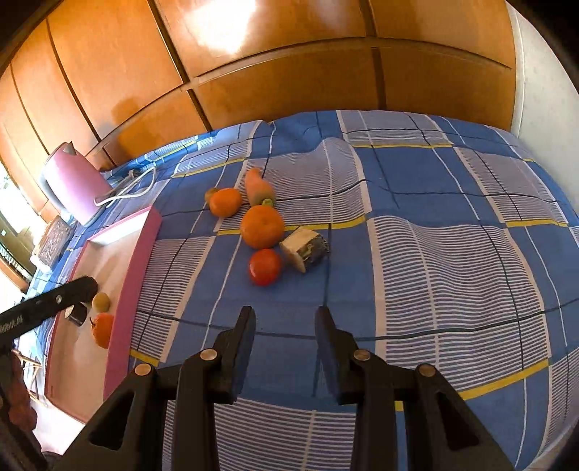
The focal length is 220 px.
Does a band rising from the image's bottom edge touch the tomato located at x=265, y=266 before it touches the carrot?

yes

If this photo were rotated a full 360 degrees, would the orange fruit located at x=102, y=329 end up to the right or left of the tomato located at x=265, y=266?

left

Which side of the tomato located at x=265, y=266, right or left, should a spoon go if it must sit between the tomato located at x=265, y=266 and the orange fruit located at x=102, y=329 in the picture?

left

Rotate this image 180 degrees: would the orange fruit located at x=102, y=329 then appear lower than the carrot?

no

